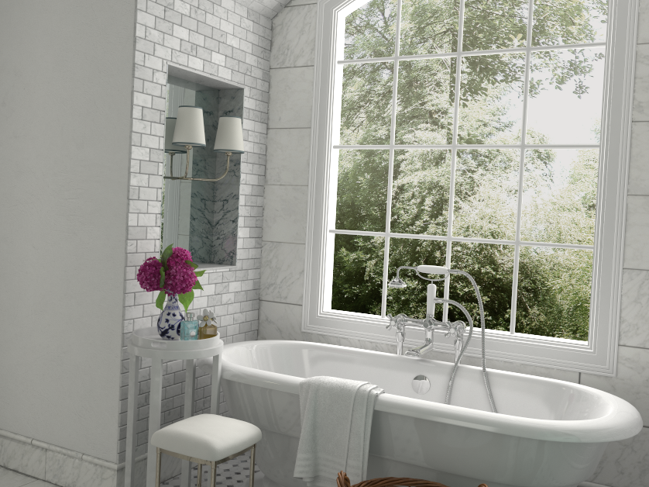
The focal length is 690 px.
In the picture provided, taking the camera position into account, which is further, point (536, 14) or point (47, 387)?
point (536, 14)

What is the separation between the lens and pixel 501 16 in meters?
8.76

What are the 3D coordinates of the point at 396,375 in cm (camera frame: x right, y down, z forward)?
(39, 71, 372)

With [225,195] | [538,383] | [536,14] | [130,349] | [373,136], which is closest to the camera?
[130,349]

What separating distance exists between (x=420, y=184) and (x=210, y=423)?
682 cm

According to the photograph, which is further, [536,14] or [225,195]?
[536,14]

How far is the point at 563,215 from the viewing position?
27.7 ft

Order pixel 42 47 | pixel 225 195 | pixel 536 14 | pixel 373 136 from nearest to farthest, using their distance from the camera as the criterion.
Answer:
pixel 42 47, pixel 225 195, pixel 536 14, pixel 373 136

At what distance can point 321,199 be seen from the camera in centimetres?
425

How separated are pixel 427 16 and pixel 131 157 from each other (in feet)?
22.4

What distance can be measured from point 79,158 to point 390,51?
671 cm

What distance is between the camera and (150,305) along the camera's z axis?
11.7 ft

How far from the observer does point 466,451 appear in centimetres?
278

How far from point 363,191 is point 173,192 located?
596cm

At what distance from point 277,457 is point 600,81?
6.74 meters

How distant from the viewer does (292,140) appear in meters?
4.34

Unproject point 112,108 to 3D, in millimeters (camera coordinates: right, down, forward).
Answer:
(-1066, -680, 3434)

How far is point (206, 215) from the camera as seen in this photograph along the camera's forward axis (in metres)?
4.23

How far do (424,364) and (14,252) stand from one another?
233 centimetres

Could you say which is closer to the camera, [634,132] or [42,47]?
[634,132]

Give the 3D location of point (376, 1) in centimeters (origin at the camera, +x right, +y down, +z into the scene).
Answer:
(72, -339, 958)

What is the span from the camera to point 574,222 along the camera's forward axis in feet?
27.6

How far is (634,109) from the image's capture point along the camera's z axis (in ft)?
11.2
